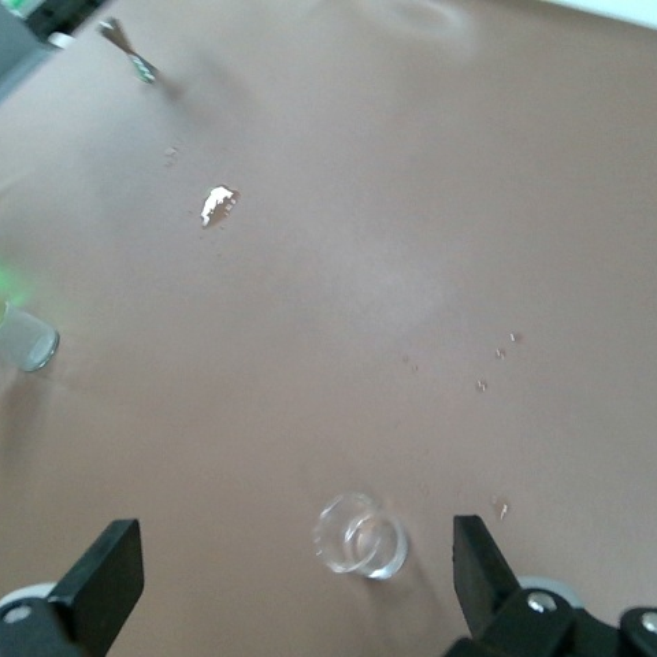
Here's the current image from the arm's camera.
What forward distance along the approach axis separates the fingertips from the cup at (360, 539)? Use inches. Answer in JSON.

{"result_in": 9.1}

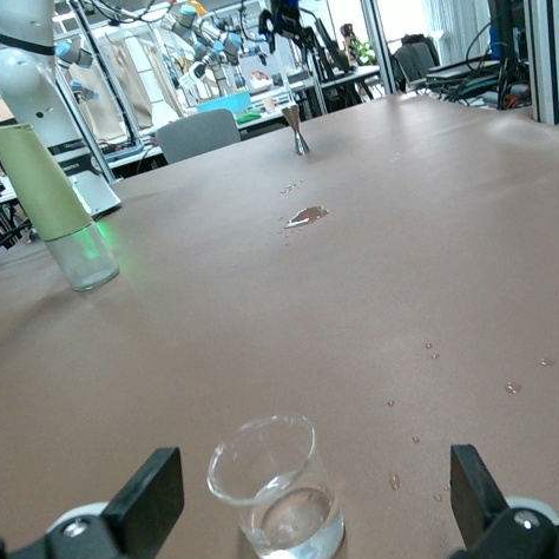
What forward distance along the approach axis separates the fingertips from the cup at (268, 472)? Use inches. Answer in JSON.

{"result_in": 3.3}

